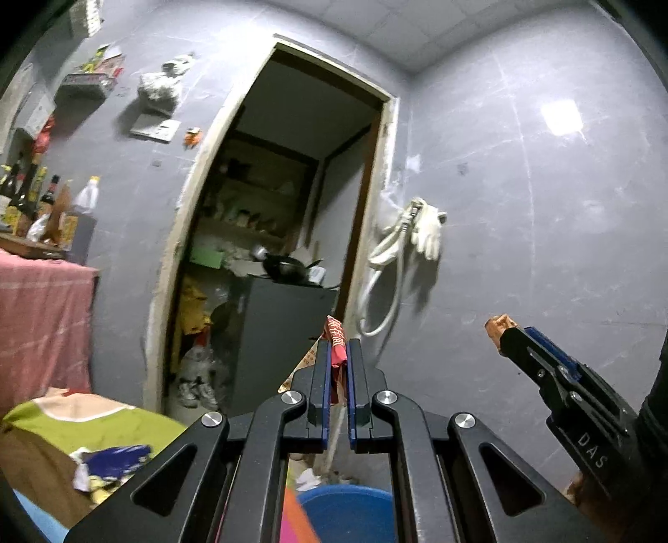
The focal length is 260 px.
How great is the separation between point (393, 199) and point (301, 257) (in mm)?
1129

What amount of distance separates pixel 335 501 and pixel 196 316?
4.875 ft

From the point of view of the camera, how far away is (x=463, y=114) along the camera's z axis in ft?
2.71

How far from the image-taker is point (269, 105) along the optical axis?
1510 millimetres

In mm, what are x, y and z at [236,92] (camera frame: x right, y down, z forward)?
(-377, -721, 727)

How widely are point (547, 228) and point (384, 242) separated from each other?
0.57m

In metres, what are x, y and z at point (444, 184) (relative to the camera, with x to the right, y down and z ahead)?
(0.426, -0.377, 0.886)

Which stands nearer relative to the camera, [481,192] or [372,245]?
[481,192]

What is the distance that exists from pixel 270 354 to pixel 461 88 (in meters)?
1.60

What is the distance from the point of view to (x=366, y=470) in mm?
860

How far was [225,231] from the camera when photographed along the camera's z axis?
191.0cm

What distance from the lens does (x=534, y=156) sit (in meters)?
0.55

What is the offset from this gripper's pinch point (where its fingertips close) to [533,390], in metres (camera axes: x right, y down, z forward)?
(0.497, 0.239, 0.323)

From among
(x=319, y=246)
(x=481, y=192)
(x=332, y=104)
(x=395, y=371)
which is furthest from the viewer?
(x=319, y=246)

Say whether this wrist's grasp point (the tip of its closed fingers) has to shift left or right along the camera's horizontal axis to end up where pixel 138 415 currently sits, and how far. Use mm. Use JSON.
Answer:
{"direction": "left", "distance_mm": 369}

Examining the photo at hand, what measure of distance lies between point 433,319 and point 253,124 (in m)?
2.01

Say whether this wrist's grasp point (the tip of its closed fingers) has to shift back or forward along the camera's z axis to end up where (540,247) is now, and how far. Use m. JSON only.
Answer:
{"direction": "forward", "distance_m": 0.395}

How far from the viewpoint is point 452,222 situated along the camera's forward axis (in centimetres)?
82.3

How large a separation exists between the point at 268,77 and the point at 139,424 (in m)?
1.79

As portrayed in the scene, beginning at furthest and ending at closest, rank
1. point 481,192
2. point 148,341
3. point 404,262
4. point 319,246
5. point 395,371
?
point 319,246
point 404,262
point 395,371
point 481,192
point 148,341

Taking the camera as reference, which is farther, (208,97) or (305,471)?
(305,471)

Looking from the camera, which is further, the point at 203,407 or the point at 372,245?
the point at 203,407

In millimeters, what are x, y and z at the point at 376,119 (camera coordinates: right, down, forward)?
(226, -880, 1184)

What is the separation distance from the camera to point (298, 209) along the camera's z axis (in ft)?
7.18

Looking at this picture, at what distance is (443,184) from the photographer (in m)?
0.89

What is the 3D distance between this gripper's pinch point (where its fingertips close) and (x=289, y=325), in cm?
115.8

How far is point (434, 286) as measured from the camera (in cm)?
84.4
